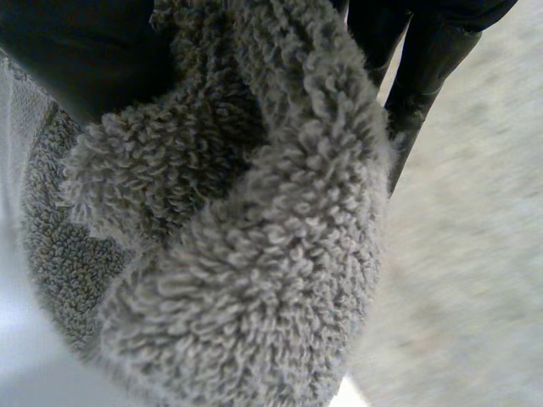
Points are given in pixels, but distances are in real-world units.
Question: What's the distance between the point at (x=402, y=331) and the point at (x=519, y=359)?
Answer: Roughly 14.5 cm.

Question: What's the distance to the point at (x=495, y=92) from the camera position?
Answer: Roughly 48.0 cm.

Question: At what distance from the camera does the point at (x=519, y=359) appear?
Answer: Roughly 43.7 cm.

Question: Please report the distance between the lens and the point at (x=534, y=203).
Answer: Roughly 44.9 cm.

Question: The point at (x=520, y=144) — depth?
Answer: Roughly 46.2 cm.

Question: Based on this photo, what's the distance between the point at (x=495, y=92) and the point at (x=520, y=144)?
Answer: Roughly 8.3 cm.

